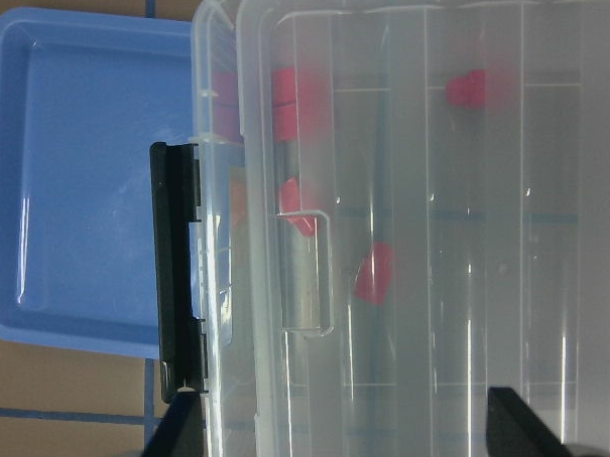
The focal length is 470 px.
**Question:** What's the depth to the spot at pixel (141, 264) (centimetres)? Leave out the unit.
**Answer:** 49.1

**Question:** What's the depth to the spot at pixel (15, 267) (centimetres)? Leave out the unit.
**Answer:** 49.2

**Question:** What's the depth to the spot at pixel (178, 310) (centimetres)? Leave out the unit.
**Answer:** 31.9

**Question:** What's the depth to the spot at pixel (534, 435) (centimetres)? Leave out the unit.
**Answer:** 11.6

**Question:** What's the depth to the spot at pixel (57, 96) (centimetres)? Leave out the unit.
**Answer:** 47.9

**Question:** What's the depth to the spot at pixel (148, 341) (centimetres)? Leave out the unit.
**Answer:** 48.2

